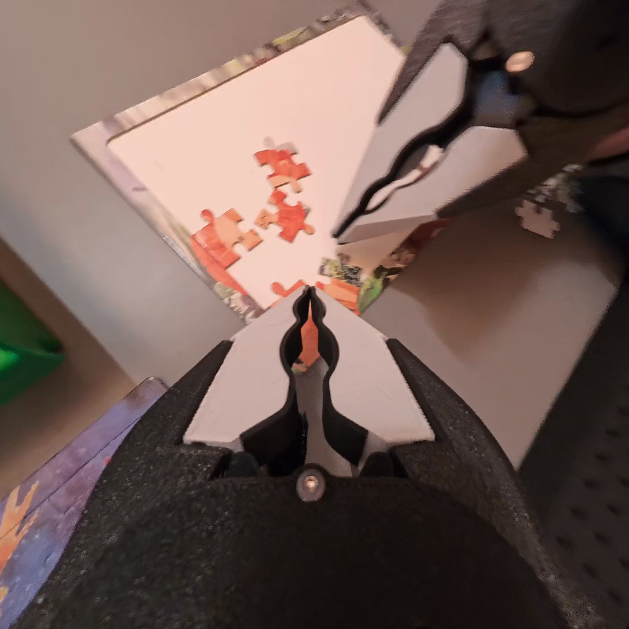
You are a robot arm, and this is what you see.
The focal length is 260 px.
lens-to-point 140,254 distance (centimetres): 16.7
farthest of point 199,613 and point 359,411: point 359,411
shallower of point 67,534 and point 565,314: point 67,534
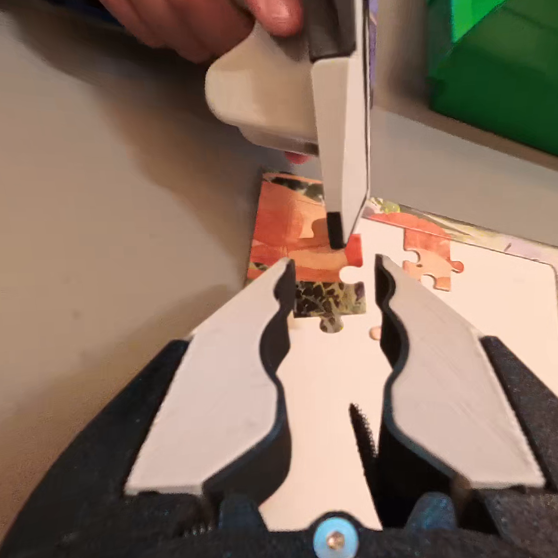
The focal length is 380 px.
lens-to-point 196,30 distance (centimetres): 16.8
farthest of point 135,495 and point 356,88: point 356,88
shallower of point 251,71 and point 166,257: point 251,71
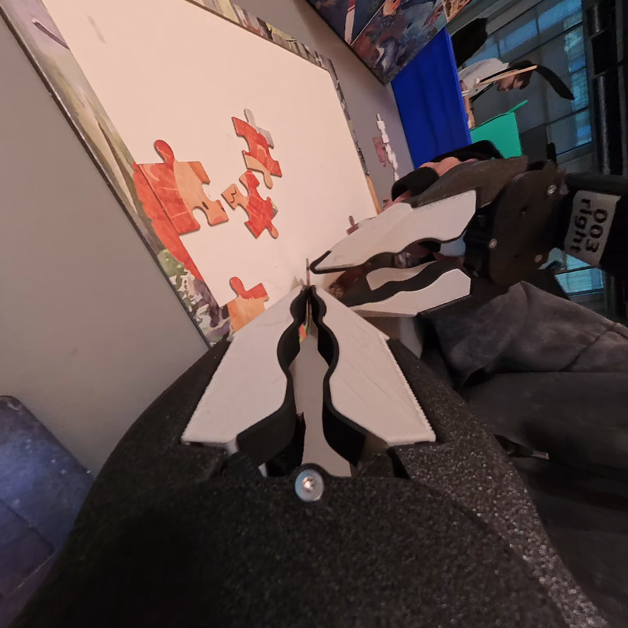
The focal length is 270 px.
lens-to-point 3,499 distance (centimetres): 7.0
farthest of point 254,141 and point 389,334: point 389,334
shallower of point 83,345 and point 296,381: point 83,345
